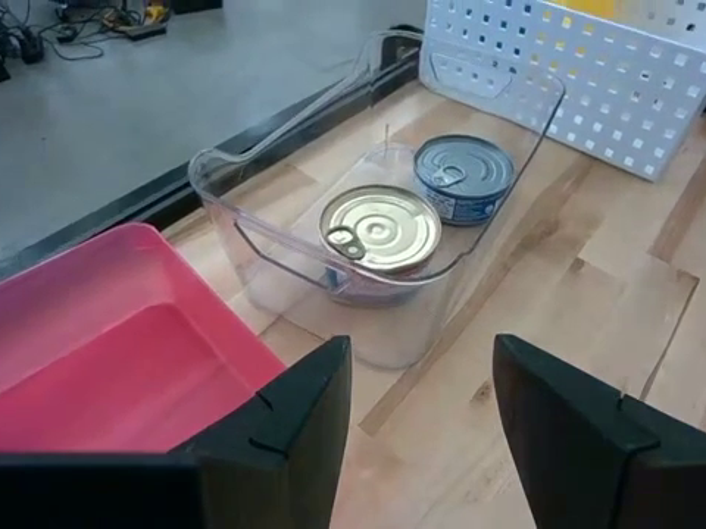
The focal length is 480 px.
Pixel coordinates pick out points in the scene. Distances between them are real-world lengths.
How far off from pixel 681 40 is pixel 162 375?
57.8 centimetres

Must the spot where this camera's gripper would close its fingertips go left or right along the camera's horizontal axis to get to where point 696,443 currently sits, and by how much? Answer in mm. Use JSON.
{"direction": "right", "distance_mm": 27}

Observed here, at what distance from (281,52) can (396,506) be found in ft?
8.56

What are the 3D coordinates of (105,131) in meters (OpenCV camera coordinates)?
(-1.013, -0.546, 2.012)

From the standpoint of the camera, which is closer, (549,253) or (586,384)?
(586,384)

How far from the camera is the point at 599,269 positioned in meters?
0.37

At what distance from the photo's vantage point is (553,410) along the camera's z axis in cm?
7.5

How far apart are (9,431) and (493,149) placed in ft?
1.31

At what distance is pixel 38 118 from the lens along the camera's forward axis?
6.773ft

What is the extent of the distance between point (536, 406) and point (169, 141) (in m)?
2.10

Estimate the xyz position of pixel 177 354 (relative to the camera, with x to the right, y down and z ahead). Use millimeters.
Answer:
(-115, 60, 321)

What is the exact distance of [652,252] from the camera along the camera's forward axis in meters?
0.38

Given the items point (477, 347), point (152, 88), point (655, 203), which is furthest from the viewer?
point (152, 88)

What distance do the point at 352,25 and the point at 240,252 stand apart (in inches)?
111.35

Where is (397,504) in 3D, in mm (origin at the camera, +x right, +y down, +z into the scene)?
(25, 131, 256)

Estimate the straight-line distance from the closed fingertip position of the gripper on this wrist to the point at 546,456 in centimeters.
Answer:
3.7

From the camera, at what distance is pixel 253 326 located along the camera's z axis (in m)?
0.33

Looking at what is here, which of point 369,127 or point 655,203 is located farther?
point 369,127

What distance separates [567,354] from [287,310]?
0.20 meters

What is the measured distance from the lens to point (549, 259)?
14.74 inches

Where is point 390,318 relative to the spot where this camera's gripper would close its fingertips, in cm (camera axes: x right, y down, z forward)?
(1.0, 1.8, 23.0)

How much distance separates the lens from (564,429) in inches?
2.82

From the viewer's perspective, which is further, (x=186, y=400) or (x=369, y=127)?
(x=369, y=127)

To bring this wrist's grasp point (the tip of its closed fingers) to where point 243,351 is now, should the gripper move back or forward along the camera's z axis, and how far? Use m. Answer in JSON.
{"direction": "forward", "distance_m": 0.180}

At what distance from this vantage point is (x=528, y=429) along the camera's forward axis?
8.4 centimetres

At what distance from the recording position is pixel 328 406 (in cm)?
7.8

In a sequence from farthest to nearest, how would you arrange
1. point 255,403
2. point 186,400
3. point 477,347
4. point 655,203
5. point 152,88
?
1. point 152,88
2. point 655,203
3. point 477,347
4. point 186,400
5. point 255,403
